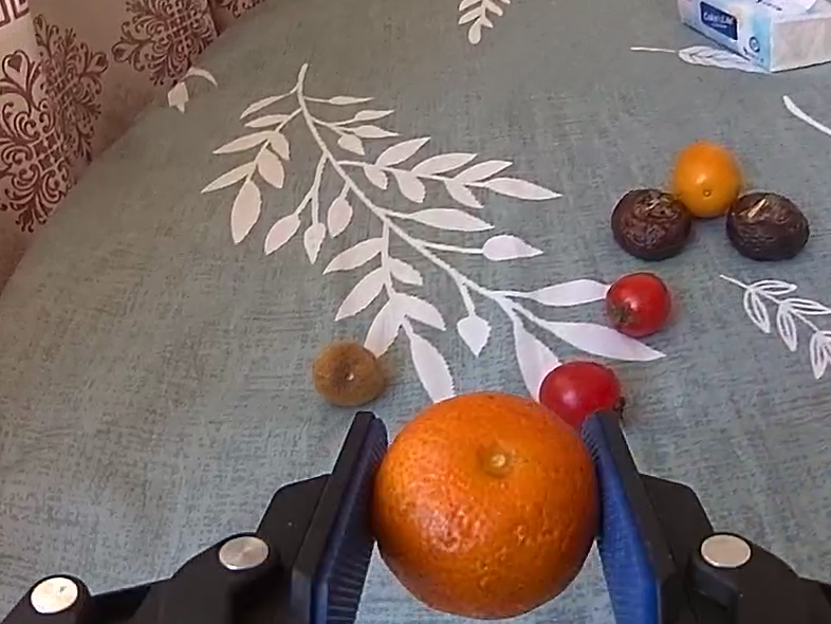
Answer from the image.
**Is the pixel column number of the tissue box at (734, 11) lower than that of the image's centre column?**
no

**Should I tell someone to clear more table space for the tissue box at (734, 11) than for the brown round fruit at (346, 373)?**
yes

